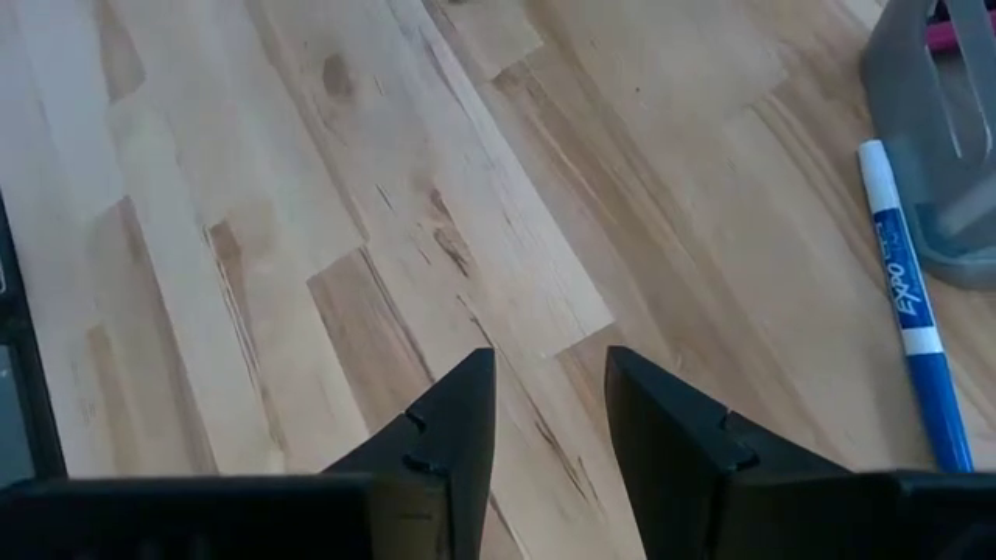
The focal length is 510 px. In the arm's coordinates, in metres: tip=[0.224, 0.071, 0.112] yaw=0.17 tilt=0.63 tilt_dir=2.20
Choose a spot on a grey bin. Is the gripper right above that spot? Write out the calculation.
Grey bin: at (942, 125)
Going straight down, the gripper lands at: (614, 373)
Offset right in the picture ~ 0.123 m
Offset up in the picture ~ 0.088 m
Picture right, in the arm's axes = (cos(yaw), sin(yaw)) = (cos(0.17), sin(0.17)) = (0.986, 0.169)
Picture up, in the arm's axes = (-sin(yaw), cos(yaw)) = (-0.169, 0.986)
Move = offset right * picture right + offset up * picture up = 0.123 * (0.986, 0.169) + 0.088 * (-0.169, 0.986) = (0.106, 0.108) m
New position = tip + move = (0.224, 0.071) + (0.106, 0.108) = (0.330, 0.179) m
Length of the move = sqrt(0.106**2 + 0.108**2) = 0.151 m
Lined up (within 0.02 m)? 0.151 >= 0.02, so no
